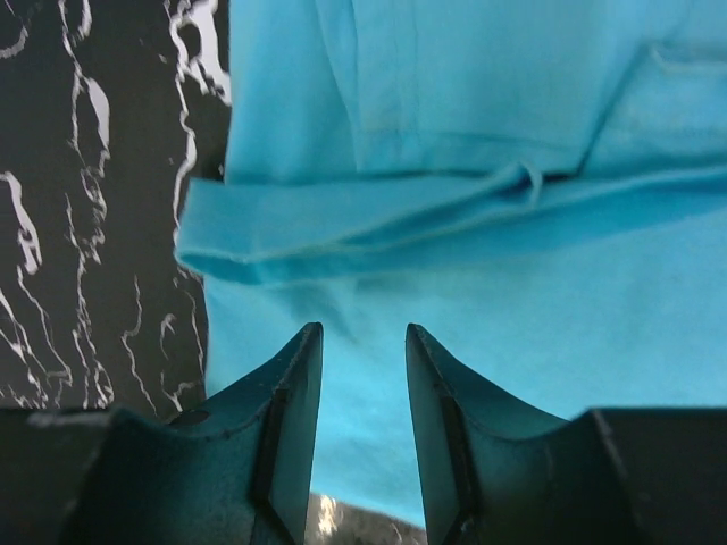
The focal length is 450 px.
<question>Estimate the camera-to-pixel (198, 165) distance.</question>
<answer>Approximately 0.184 m.</answer>
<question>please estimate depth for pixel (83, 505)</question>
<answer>About 0.031 m from the camera.</answer>
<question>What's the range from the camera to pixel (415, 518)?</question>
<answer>Depth: 0.203 m.</answer>
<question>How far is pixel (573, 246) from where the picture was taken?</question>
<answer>Approximately 0.144 m.</answer>
